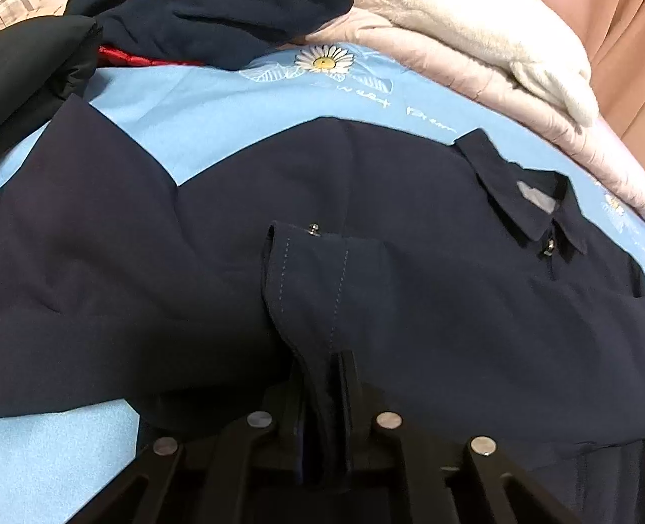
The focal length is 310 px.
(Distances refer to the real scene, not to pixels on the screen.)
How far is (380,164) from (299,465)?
195 millimetres

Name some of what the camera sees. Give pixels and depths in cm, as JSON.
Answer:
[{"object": "navy collared garment", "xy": [425, 277], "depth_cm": 14.8}]

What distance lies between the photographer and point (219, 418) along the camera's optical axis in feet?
0.345

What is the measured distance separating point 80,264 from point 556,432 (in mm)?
268

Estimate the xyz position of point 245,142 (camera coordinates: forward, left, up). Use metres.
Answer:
(0.221, 0.060, 0.093)

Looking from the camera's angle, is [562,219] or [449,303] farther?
[562,219]

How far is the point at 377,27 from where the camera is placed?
37.1cm

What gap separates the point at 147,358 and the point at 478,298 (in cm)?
16.0

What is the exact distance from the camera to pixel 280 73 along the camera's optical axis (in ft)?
1.021

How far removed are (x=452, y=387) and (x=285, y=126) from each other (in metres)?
0.229

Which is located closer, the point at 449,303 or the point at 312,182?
the point at 449,303

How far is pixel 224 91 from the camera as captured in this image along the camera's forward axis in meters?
0.265

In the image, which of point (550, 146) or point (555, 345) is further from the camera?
point (550, 146)

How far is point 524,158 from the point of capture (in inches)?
13.11

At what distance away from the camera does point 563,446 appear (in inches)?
4.87

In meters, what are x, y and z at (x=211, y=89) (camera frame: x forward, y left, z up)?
(0.264, 0.113, 0.177)

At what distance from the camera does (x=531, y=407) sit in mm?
129

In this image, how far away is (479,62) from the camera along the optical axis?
0.380m
